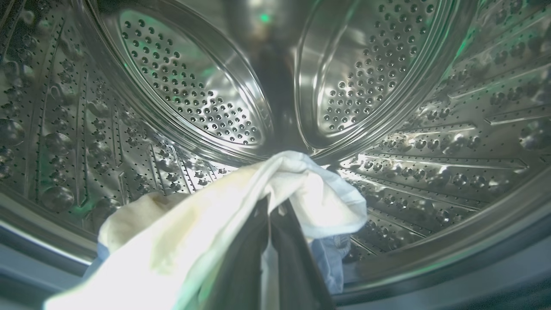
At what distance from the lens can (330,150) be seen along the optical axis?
34.3cm
